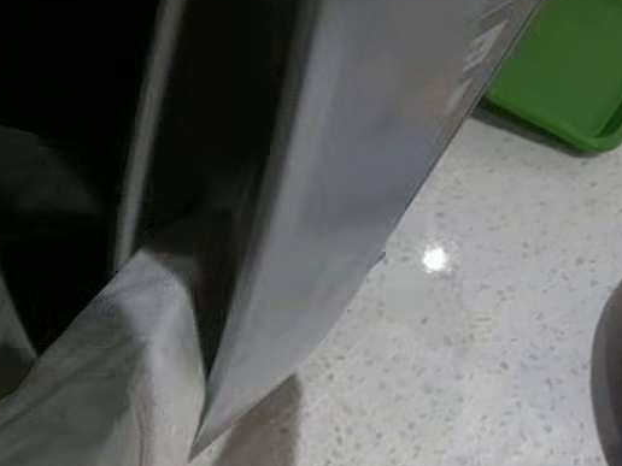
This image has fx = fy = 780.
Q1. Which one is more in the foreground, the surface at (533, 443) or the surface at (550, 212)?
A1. the surface at (533, 443)

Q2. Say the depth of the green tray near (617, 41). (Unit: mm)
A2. 420 mm

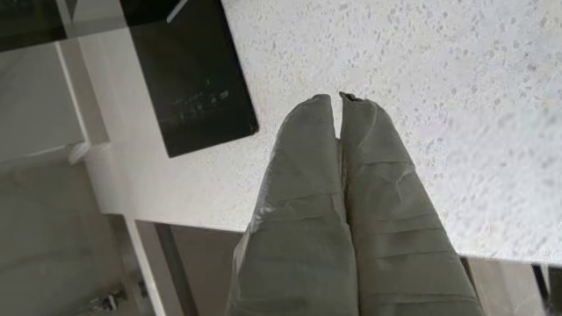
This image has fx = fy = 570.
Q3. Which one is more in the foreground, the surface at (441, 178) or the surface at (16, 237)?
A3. the surface at (441, 178)

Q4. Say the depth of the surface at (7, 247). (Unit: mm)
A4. 1663 mm

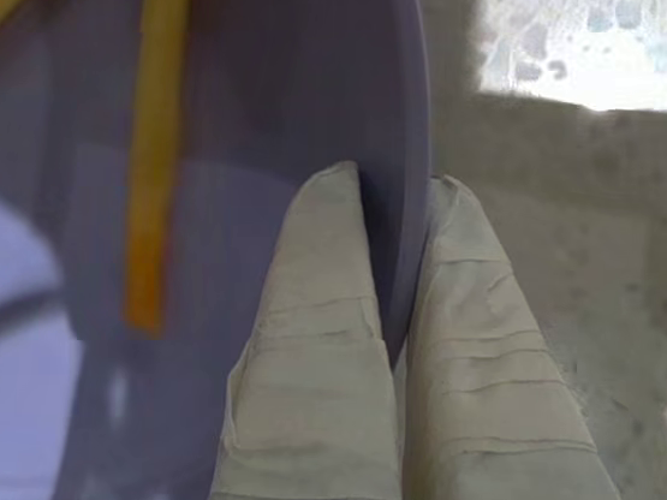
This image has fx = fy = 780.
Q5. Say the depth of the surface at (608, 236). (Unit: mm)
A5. 137 mm

